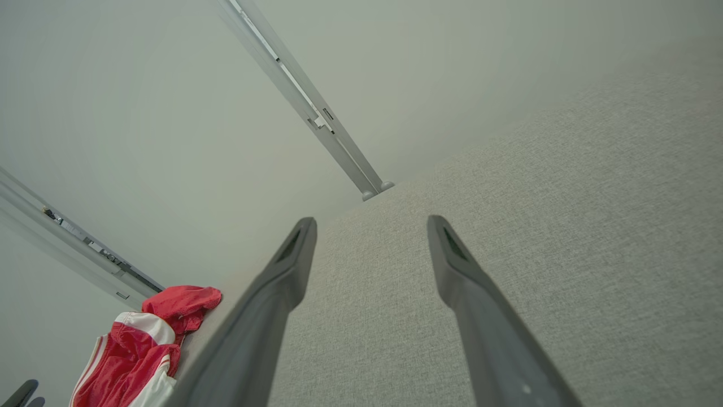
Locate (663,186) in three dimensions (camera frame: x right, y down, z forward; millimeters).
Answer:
(230, -12, 204)

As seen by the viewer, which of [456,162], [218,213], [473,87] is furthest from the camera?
[218,213]

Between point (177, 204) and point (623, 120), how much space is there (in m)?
1.111

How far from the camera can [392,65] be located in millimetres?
649

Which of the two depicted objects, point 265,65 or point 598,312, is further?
point 265,65

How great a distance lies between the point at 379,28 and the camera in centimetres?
60.9

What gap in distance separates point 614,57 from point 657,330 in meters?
0.708

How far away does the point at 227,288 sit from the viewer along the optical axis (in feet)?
1.934

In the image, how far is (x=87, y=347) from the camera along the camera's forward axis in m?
0.770

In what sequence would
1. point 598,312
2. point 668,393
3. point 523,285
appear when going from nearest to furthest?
1. point 668,393
2. point 598,312
3. point 523,285

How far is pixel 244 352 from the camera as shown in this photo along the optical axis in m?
0.062

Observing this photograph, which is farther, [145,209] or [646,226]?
[145,209]

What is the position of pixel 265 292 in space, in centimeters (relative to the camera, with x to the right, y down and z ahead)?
(-2.7, 2.5, 7.7)

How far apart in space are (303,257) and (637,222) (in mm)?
244

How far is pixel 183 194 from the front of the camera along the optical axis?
90.6 centimetres

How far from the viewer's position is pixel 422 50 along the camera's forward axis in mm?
625

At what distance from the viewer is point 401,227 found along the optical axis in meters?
0.361

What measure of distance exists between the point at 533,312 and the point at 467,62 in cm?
60.0

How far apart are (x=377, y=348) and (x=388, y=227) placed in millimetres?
165

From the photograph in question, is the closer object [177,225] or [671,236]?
[671,236]

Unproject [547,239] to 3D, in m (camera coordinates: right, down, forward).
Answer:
(0.153, 0.030, 0.229)

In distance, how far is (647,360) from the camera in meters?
0.144

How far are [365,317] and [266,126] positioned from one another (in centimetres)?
63.4
